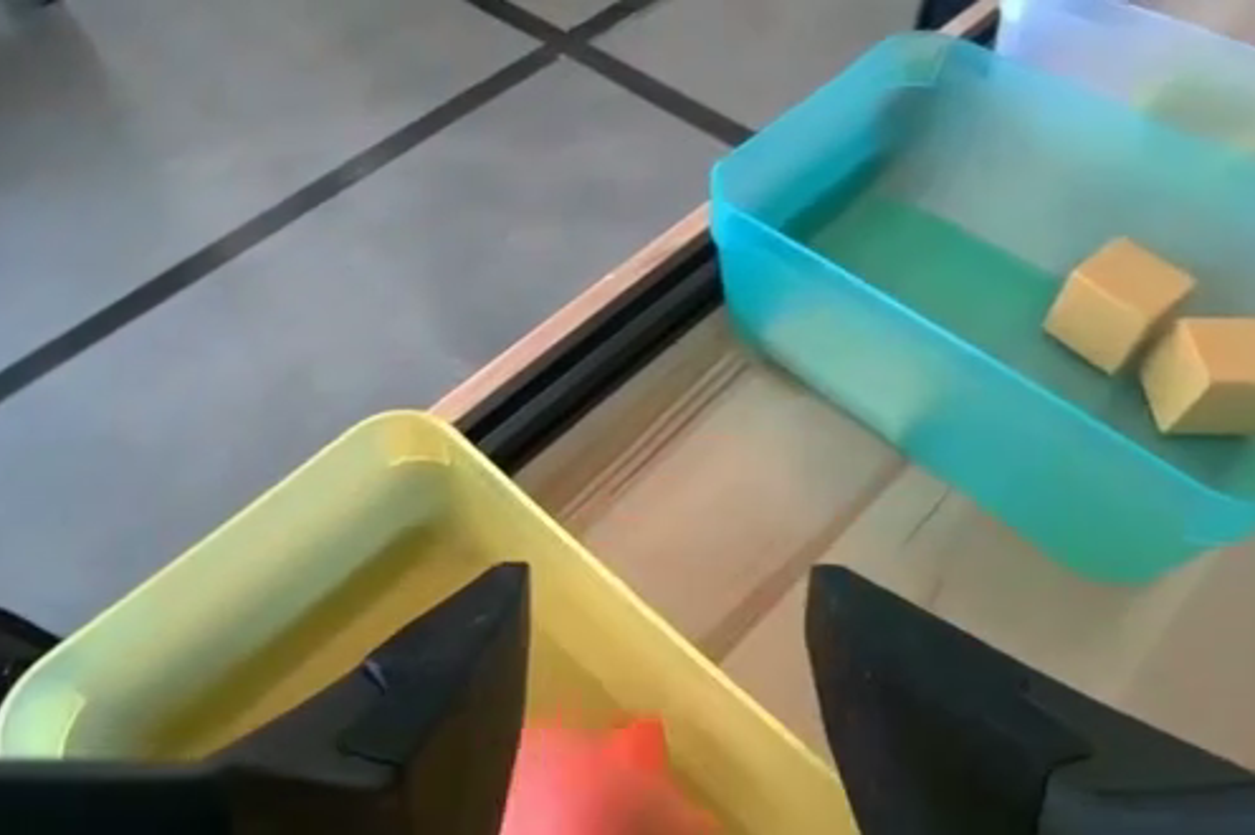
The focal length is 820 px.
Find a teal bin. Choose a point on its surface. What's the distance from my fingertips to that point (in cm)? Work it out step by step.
Where the fingertips would meet: at (683, 606), depth ≈ 11.0 cm
Teal bin: at (924, 193), depth ≈ 34.5 cm
Forward = object depth - fingertip depth = 34.5 - 11.0 = 23.5 cm
Right of the fingertips ≈ 12.4 cm
Down from the fingertips ≈ -13.3 cm
Total distance = √(forward² + right² + down²) = √(23.5² + 12.4² + (-13.3)²) = 29.7 cm
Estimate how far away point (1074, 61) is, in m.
0.331
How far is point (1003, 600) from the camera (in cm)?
25.0
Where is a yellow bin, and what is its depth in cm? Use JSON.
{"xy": [390, 519], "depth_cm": 25.2}
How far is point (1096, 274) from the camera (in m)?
0.279
